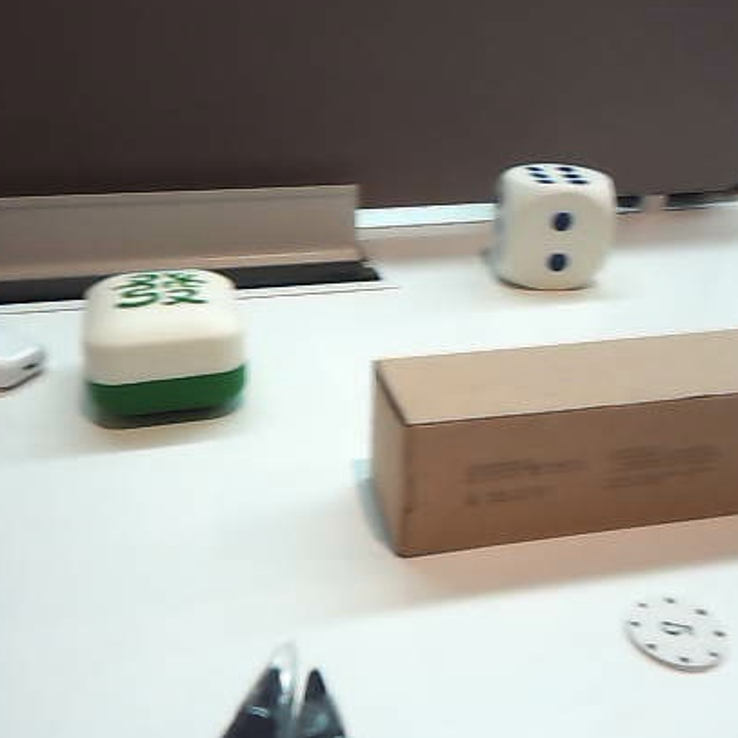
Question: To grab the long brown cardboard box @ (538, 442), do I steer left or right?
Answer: right

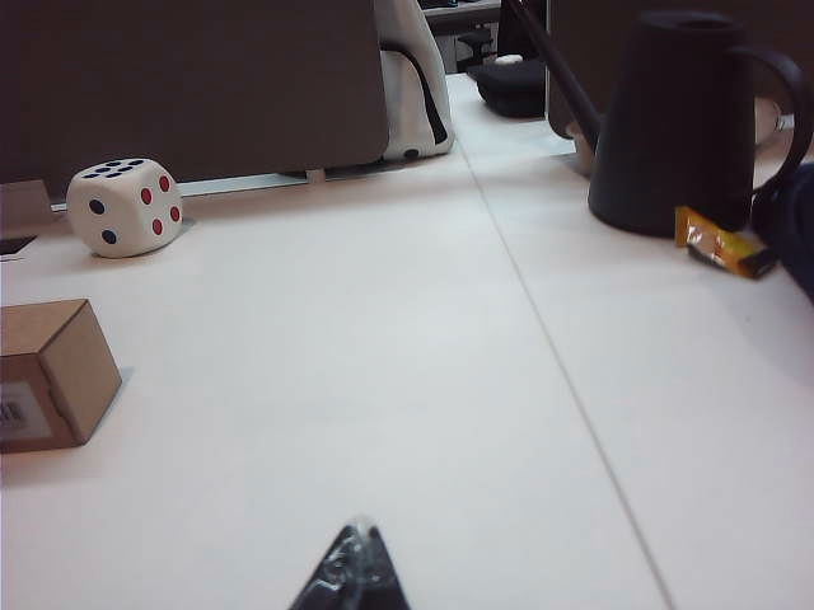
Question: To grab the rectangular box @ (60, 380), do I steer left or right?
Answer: left

